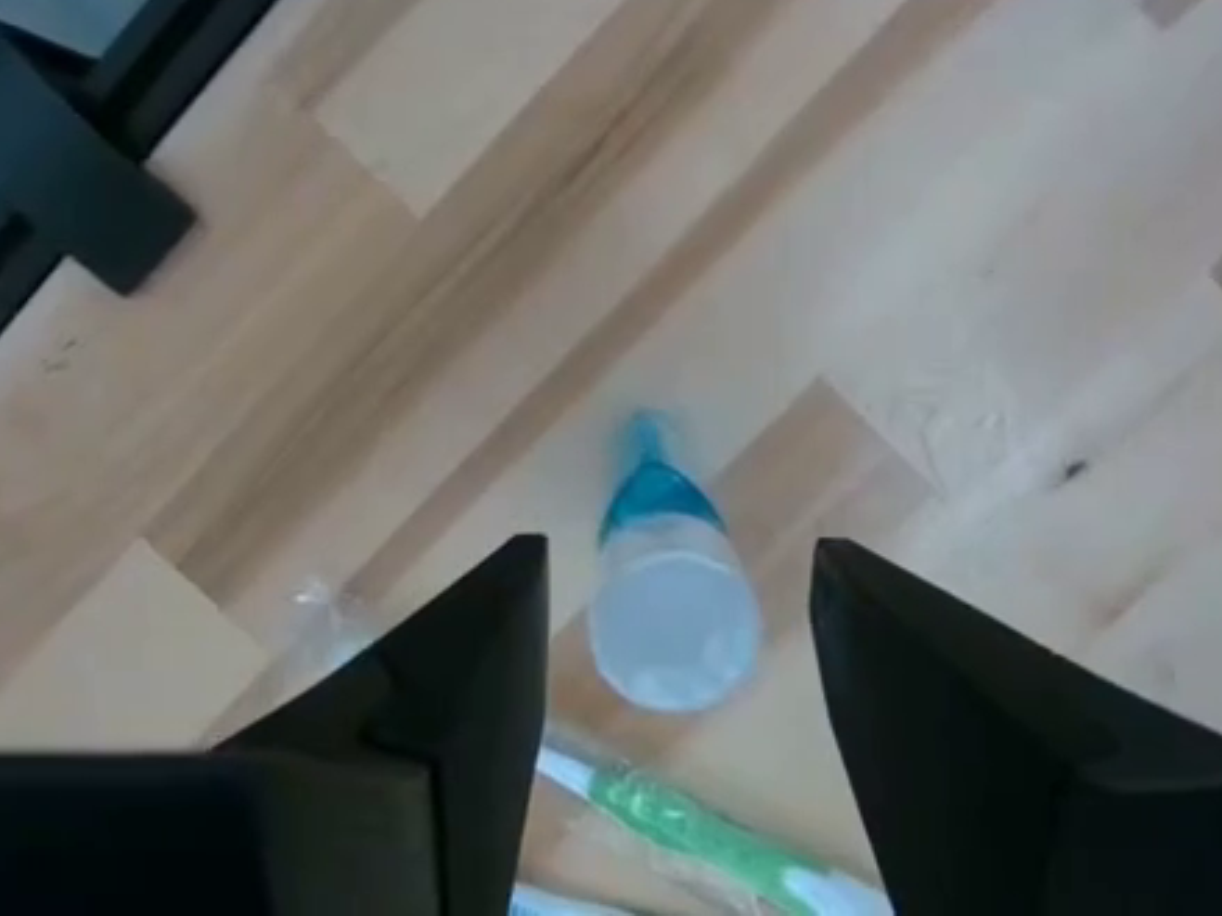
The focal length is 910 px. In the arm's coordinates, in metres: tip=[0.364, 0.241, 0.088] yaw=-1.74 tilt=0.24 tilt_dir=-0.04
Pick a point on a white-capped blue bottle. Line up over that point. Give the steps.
White-capped blue bottle: pixel (675, 613)
Going straight down, the gripper lands at: (680, 556)
Gap right in the image: about -0.001 m
Gap up in the image: about -0.007 m
Image right, in the arm's axes = (cos(yaw), sin(yaw)) = (cos(-1.74), sin(-1.74)) = (-0.168, -0.986)
Image up, in the arm's axes = (-sin(yaw), cos(yaw)) = (0.986, -0.168)
Move = gap right * image right + gap up * image up = -0.001 * (-0.168, -0.986) + (-0.007) * (0.986, -0.168) = (-0.007, 0.002) m
Target = tip + move = (0.364, 0.241) + (-0.007, 0.002) = (0.357, 0.243) m
Distance to move = sqrt((-0.007)^2 + 0.002^2) = 0.007 m
Lined up before moving (within 0.02 m)? 0.007 < 0.02, so yes
